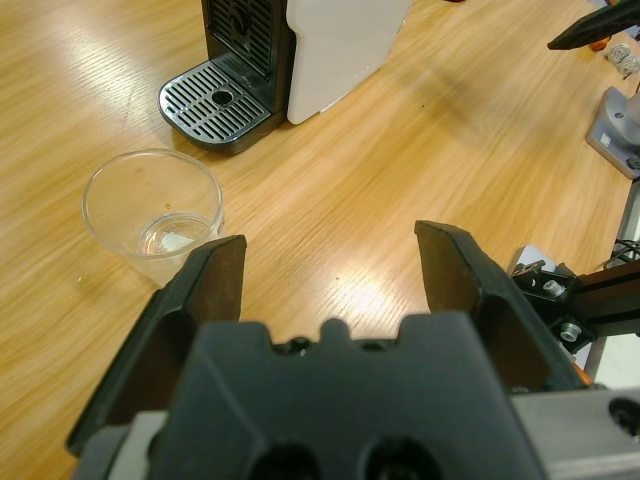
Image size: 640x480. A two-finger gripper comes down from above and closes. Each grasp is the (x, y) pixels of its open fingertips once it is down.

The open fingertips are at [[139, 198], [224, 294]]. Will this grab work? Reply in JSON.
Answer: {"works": false, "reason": "finger_hits_object"}

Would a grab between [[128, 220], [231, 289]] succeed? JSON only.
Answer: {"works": false, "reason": "finger_hits_object"}

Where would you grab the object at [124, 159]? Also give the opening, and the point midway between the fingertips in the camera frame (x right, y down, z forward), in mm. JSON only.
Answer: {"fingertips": [[86, 237], [226, 185]], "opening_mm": 90, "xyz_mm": [-108, -33, 194]}

